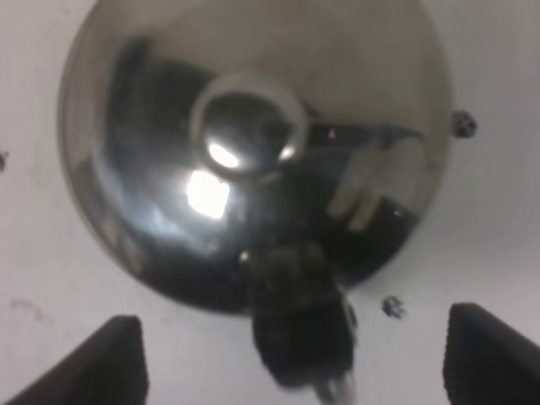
<question>Between pixel column 162, row 330 and pixel column 26, row 251, how far is it, in centimetres? Tell me briefly.</question>
<answer>roughly 6.3cm</answer>
<question>In three-dimensional space, how far apart are pixel column 386, row 365 and pixel column 436, row 302, in centimetres? Tell me briefly.</question>
<answer>Roughly 3.2cm.</answer>
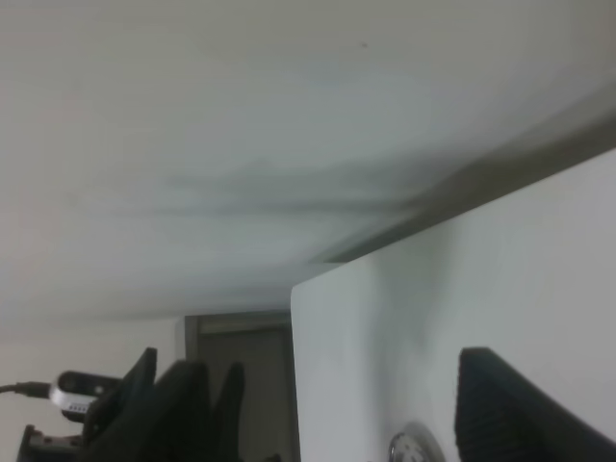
<question>Between pixel column 444, row 435 and pixel column 172, row 144, how far is it, in centimetres? Tell me briefly.</question>
<answer>roughly 27.8cm</answer>
<question>In three-dimensional space, how far apart are pixel column 250, row 90 and pixel column 527, row 301, in centimetres? Tell me briefly.</question>
<answer>Roughly 19.4cm.</answer>
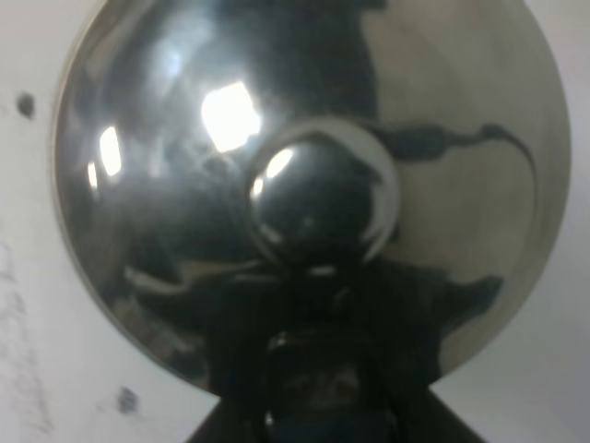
<question>Between pixel column 536, row 392 and pixel column 29, row 129, how far is it, in centimetres? Tell me briefly.</question>
<answer>roughly 30.3cm</answer>
<question>In three-dimensional space, how far apart are pixel column 527, row 334 and pixel column 29, row 173, in centimetres? Tell me briefly.</question>
<answer>Roughly 27.7cm.</answer>
